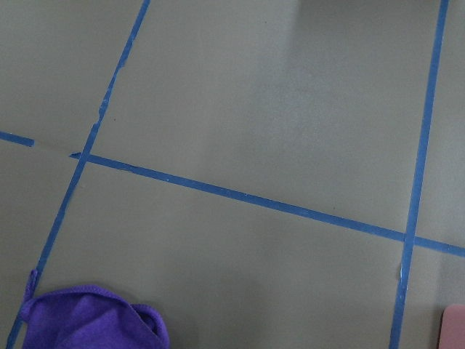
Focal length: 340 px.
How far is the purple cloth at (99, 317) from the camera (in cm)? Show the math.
Actual span ≈ 15.7 cm
Opposite edges: (21, 317), (160, 317)
Span in the image = 160 - 21 = 139 px
Depth = focal length * actual span / span in the image = 340 * 15.7 / 139 = 38.4 cm
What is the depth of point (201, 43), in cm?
45.8
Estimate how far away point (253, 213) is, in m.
0.398
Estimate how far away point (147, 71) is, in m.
0.452
